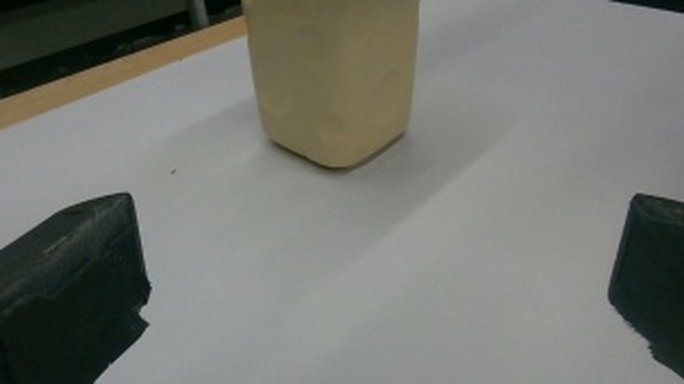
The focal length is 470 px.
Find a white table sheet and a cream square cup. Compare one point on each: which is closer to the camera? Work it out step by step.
White table sheet: pixel (387, 343), depth ≈ 20.7 cm
Cream square cup: pixel (331, 16), depth ≈ 22.9 cm
Depths: 20.7 < 22.9
Closer to the camera: white table sheet
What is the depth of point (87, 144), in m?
0.330
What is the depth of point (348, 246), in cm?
25.3
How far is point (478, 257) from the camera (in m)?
0.245
